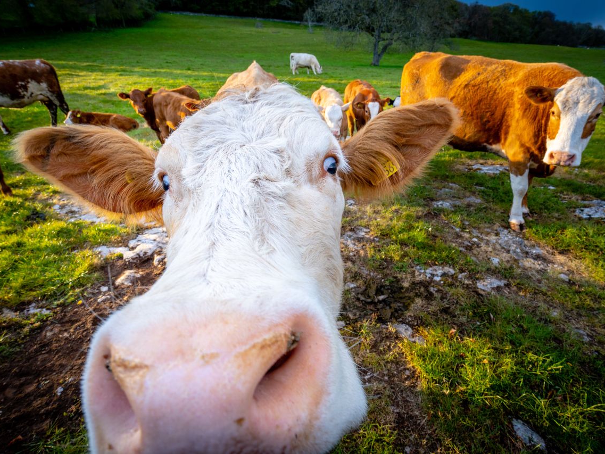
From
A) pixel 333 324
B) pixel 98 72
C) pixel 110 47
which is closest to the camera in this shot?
pixel 333 324

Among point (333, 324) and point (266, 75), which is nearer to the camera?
point (333, 324)

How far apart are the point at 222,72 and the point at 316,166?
71.9ft

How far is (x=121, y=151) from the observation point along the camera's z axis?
2.34 meters

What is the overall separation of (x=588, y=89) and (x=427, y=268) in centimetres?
345

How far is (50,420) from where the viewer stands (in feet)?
7.45

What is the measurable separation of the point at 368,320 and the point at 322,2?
49770 mm

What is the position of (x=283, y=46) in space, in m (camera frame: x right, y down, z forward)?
(-2.41, -24.01, 37.60)

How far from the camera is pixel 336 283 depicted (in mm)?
1770

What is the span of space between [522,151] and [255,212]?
510 cm

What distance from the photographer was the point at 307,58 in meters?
26.9

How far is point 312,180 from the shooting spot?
5.18 feet

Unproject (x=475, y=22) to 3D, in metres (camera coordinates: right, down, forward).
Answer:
(37.47, -43.90, 58.47)

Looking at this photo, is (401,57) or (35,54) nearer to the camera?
(35,54)

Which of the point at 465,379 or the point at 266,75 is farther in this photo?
the point at 266,75

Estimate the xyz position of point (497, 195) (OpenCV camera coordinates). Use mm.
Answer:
(3859, -625, 5328)

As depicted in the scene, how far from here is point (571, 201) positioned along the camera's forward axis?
16.4ft

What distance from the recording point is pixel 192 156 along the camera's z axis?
157 centimetres

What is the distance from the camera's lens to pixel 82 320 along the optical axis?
10.3 ft

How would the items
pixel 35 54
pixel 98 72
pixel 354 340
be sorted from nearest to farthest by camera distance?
pixel 354 340
pixel 98 72
pixel 35 54

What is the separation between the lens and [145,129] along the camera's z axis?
409 inches

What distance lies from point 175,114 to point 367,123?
7191 mm

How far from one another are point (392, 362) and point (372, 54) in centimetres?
4267
